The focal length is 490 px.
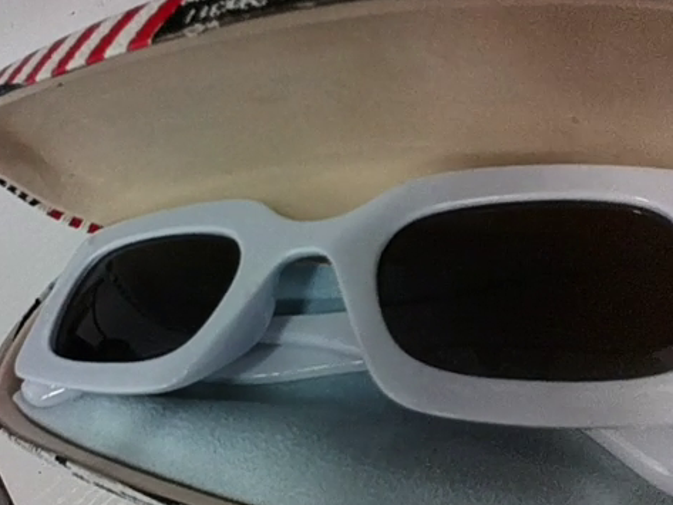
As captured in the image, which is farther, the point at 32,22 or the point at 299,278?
the point at 32,22

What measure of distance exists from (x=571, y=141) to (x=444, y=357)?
37 mm

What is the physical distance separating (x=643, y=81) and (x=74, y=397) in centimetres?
11.0

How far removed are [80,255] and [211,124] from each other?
5.8 centimetres

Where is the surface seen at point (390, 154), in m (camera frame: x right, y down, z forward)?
(0.009, -0.016, 0.078)

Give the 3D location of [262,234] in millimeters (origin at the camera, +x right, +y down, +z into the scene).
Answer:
(-13, -3, 84)

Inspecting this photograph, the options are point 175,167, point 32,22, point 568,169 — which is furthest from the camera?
point 32,22

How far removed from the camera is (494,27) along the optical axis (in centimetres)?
5.1

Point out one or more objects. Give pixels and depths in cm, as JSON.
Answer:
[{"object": "light-blue cloth", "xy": [377, 470], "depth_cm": 6.3}, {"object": "white sunglasses", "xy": [406, 292], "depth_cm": 6.9}]

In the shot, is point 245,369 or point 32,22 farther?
point 32,22

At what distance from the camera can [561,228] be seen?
65 millimetres

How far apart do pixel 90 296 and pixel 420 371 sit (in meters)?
0.07

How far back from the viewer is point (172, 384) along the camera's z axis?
0.241ft

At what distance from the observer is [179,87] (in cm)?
6.8

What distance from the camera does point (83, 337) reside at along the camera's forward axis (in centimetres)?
9.1

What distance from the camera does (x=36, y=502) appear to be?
0.329 ft

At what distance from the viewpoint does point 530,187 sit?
67 millimetres

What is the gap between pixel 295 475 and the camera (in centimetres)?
6.6
